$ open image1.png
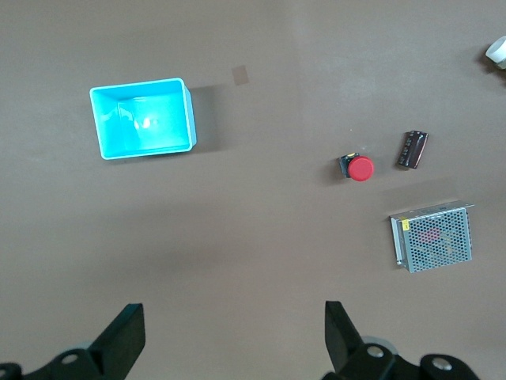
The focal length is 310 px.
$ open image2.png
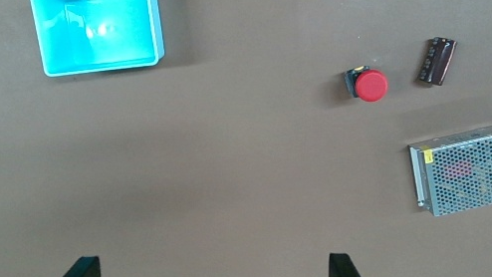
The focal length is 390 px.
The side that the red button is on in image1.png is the right.
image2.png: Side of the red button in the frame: right.
